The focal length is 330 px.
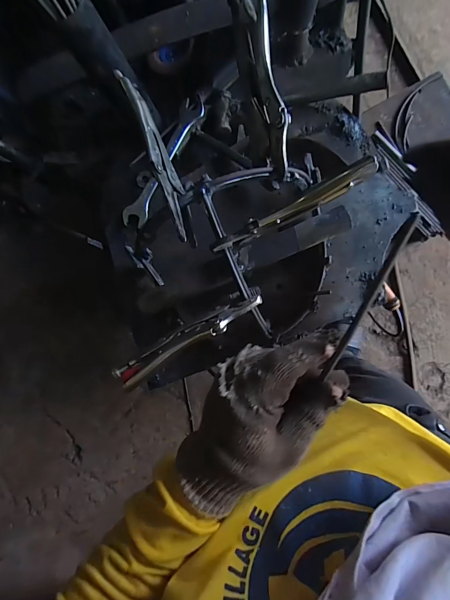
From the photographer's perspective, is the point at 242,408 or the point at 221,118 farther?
the point at 221,118

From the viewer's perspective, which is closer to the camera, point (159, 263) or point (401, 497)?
point (401, 497)

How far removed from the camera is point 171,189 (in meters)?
0.355

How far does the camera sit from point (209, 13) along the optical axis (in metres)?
0.472

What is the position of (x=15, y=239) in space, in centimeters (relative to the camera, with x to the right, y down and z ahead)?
(-89.4, -25.9, 140.2)

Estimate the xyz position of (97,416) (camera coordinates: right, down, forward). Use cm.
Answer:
(-53.9, 49.1, 138.2)

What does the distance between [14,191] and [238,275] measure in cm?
134.2

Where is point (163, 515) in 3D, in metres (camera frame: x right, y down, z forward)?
(-0.047, 0.166, 0.252)

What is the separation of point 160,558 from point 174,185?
34.6cm

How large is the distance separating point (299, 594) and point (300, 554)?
2.9 cm

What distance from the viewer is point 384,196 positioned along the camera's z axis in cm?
43.3

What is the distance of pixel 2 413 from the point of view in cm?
156.7

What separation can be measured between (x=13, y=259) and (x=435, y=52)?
73.61 inches

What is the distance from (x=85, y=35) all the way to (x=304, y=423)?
42.8 centimetres

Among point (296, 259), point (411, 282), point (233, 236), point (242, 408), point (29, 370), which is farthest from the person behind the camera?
point (29, 370)

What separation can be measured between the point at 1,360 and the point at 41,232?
2.149ft

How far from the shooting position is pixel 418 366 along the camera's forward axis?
1184 mm

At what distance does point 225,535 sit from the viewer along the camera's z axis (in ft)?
0.841

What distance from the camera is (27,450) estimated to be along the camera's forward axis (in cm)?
139.2

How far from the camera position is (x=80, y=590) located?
26.4 cm

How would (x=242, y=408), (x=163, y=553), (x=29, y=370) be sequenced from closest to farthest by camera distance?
(x=242, y=408) → (x=163, y=553) → (x=29, y=370)

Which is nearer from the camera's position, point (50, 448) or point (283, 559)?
point (283, 559)

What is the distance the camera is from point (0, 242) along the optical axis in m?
1.489
